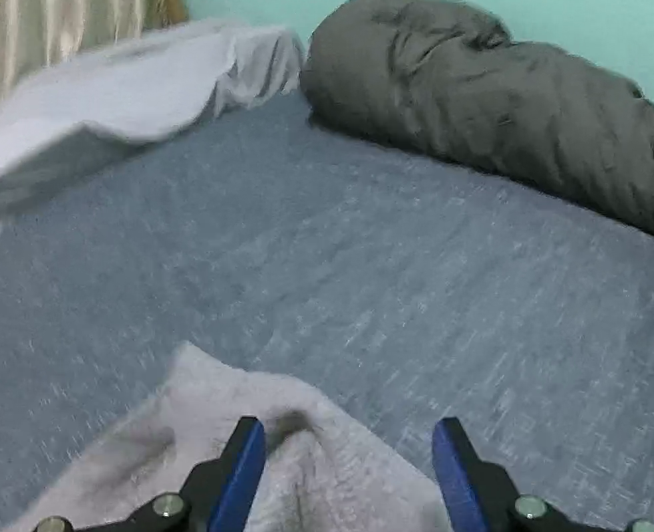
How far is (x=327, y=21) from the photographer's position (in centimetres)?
60.8

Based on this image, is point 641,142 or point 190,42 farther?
point 190,42

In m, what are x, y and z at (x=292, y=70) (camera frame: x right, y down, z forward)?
(-0.090, -0.488, 0.937)

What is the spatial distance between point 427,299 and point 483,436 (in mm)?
145

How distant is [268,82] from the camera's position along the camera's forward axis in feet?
2.945

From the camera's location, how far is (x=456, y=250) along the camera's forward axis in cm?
42.2

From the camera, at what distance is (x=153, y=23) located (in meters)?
1.206

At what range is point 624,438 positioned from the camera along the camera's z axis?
23.5cm

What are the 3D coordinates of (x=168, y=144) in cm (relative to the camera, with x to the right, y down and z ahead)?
(-29.7, -23.7, 71.3)

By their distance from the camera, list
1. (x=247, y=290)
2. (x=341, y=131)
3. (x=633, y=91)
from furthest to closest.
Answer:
(x=341, y=131)
(x=633, y=91)
(x=247, y=290)

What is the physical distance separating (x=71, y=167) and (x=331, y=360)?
1.827ft

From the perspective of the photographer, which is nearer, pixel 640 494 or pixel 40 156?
pixel 640 494

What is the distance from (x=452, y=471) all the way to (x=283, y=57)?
0.996 m

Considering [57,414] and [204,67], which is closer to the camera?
[57,414]

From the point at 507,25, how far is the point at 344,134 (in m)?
0.472

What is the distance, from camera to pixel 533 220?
1.511ft

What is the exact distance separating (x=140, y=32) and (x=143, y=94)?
66.4 centimetres

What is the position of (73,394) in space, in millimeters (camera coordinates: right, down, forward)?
(-225, 104, 298)

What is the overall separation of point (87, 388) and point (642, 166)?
66.1 cm

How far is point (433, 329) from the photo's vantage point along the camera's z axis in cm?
34.1

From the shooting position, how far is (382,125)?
1.922ft

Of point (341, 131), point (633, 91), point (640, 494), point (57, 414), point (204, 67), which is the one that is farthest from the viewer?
point (204, 67)

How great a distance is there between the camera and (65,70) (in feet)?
2.891
